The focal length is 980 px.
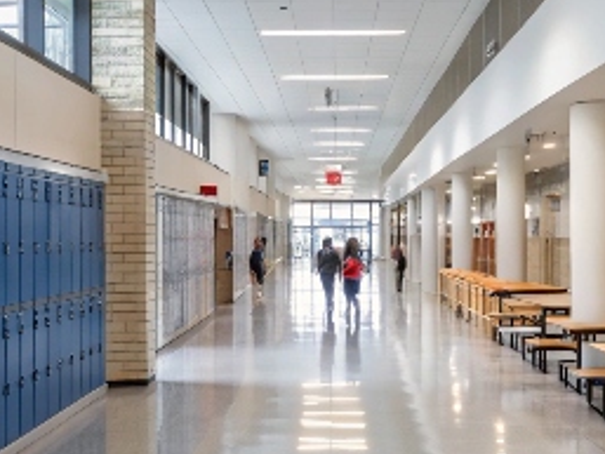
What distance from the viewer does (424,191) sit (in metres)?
25.3

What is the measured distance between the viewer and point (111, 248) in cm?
1015

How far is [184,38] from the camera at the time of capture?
47.1 ft

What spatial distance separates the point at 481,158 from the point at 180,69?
557 cm

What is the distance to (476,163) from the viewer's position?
61.1 ft

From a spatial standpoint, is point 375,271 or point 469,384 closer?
point 469,384

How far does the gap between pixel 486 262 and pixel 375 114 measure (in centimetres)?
571

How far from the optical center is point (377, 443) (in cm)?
710

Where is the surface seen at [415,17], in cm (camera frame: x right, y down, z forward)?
(153, -283, 1316)

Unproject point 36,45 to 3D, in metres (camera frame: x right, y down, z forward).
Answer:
(-2.28, -1.55, 8.47)

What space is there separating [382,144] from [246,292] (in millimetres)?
8546

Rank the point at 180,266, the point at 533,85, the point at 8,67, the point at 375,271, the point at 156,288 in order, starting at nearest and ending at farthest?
1. the point at 8,67
2. the point at 533,85
3. the point at 156,288
4. the point at 180,266
5. the point at 375,271

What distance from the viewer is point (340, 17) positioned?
12883 mm

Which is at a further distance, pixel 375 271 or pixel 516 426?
pixel 375 271

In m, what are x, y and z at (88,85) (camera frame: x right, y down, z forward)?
(-2.10, -1.39, 9.70)

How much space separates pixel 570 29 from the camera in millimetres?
8674

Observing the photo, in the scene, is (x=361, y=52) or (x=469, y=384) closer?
(x=469, y=384)

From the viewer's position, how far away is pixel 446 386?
9.77 metres

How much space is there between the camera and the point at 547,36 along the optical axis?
9.49m

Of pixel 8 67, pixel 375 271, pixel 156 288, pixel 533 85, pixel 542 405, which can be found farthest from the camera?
pixel 375 271

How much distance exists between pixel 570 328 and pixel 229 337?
689cm

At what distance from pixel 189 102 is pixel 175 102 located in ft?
5.48

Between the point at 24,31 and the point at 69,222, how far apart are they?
1648 mm
